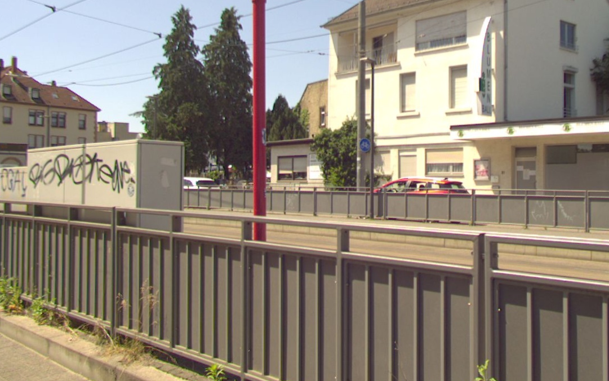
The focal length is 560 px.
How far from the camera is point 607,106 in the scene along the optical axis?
1179 inches

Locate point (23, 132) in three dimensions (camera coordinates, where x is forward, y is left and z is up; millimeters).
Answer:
(77573, 37171, 7558)

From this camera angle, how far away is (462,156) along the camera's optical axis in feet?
87.1

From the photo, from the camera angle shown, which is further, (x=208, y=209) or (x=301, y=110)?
(x=301, y=110)

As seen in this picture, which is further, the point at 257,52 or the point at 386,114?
the point at 386,114

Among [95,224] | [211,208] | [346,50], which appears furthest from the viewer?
[346,50]

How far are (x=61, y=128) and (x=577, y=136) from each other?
7465cm

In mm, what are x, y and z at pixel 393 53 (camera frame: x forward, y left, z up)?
(30323, -4922, 7343)

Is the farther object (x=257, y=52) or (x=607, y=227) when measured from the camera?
(x=607, y=227)

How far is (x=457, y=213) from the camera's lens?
14.6 m

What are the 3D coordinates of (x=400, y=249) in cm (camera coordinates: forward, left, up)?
(1181, -205, -122)

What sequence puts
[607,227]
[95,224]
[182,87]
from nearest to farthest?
1. [95,224]
2. [607,227]
3. [182,87]

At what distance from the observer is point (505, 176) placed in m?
25.0

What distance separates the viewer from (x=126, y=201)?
4.04 meters

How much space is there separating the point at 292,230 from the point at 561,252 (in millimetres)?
7069

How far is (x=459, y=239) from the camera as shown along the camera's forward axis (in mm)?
11475

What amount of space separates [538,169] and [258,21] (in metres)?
23.1

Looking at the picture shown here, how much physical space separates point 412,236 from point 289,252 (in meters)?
2.75

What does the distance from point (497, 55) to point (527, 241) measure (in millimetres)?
16847

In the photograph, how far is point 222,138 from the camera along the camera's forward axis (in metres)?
50.3

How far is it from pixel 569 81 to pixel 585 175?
8105mm

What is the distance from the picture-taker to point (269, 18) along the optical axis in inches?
132

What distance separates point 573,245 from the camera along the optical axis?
32.5 feet
